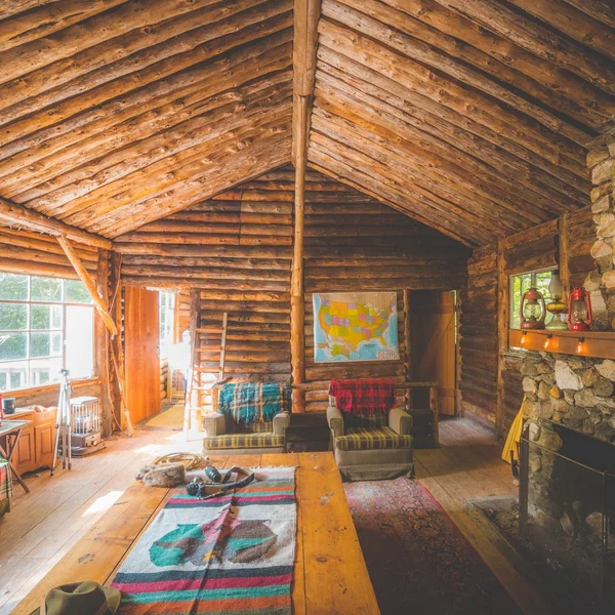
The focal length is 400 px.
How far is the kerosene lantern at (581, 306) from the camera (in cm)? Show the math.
Endpoints: (580, 286), (580, 330)
Physical size: about 35.8 cm
Apparent size = 330 - 286 = 44 px
Distance from the camera = focal length * physical size / apparent size = 400 * 35.8 / 44 = 325.5 cm
